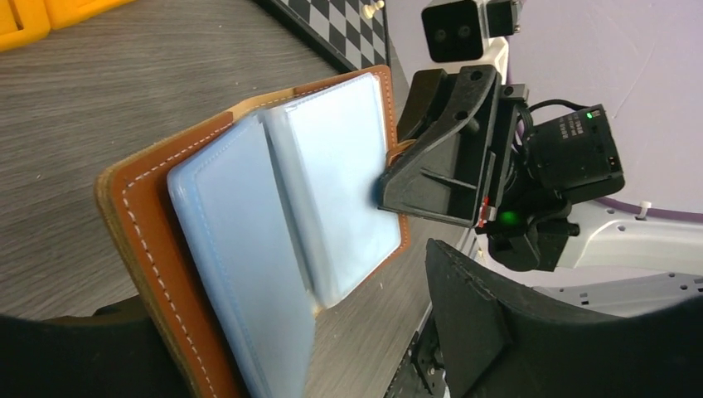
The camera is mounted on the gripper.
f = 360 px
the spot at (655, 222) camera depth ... 304 millimeters
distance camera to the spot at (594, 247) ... 314 millimeters
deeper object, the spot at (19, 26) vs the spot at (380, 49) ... the spot at (380, 49)
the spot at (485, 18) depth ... 236 millimeters
